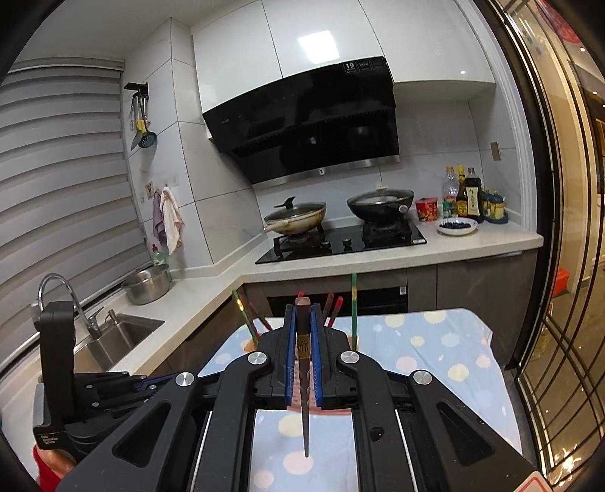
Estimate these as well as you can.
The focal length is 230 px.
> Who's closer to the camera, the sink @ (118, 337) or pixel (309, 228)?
sink @ (118, 337)
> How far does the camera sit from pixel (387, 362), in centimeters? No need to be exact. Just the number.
44
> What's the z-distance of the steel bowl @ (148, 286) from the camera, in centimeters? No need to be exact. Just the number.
86
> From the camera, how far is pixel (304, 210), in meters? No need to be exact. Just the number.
1.12
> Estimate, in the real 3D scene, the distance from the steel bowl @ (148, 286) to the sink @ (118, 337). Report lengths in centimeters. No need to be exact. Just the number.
28
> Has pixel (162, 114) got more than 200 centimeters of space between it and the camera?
No.
